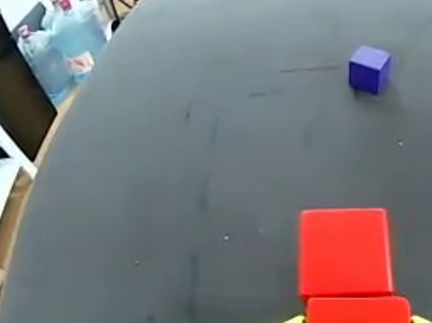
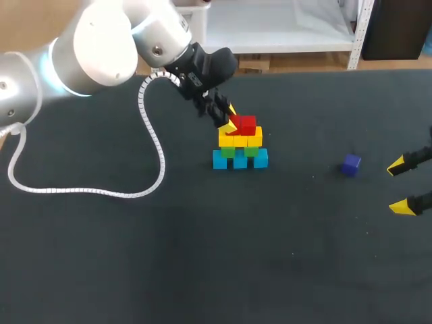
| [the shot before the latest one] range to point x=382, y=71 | 0.281 m |
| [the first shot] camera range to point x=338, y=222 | 0.110 m |
